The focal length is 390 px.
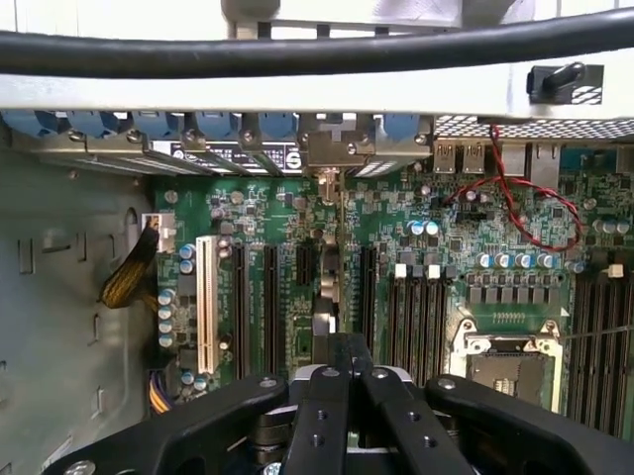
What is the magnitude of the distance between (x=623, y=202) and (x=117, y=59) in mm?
297

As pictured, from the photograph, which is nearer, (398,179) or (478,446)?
(478,446)

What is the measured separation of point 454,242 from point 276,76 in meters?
0.192

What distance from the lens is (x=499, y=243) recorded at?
0.253 m

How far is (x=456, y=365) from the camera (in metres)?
0.258

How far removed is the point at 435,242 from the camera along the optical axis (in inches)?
9.90

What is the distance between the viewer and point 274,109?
0.095 m

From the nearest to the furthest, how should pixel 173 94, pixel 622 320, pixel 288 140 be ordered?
pixel 173 94, pixel 288 140, pixel 622 320

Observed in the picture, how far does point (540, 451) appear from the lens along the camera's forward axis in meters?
0.083

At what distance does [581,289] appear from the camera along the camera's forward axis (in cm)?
25.3

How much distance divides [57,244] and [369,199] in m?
0.170

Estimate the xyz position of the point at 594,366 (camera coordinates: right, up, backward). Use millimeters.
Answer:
(188, -84, -260)

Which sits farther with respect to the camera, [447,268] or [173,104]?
[447,268]

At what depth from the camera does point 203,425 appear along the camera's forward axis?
8.7 cm

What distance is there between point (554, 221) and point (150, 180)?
263 millimetres

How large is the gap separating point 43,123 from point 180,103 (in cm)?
6.4

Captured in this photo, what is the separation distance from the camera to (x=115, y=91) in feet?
0.305

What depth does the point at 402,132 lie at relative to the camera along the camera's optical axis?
0.128 meters

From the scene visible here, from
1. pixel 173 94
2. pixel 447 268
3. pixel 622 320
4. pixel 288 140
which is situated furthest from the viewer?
pixel 622 320

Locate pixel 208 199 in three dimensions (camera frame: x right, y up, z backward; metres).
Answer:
(-0.069, 0.027, -0.249)

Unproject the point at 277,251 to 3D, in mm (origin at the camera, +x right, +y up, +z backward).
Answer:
(-24, -6, -244)

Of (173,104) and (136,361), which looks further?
(136,361)

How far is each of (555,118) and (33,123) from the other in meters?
0.154
